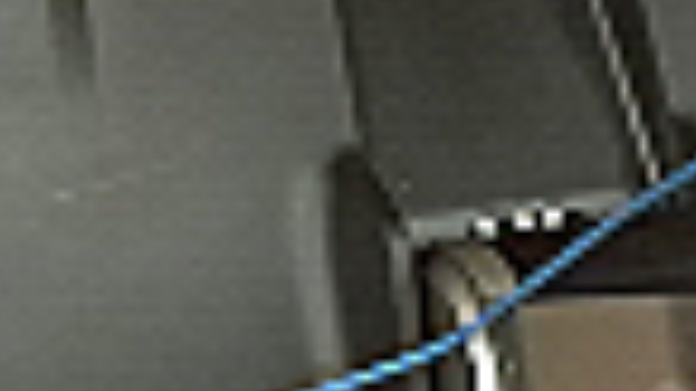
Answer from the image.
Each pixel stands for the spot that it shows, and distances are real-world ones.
- pixel (x=376, y=100) → pixel (x=576, y=262) length: 18.0 cm
- camera distance pixel (x=109, y=233) minus pixel (x=576, y=262): 6.8 cm
- depth gap pixel (x=376, y=100) vs pixel (x=109, y=262): 7.9 cm
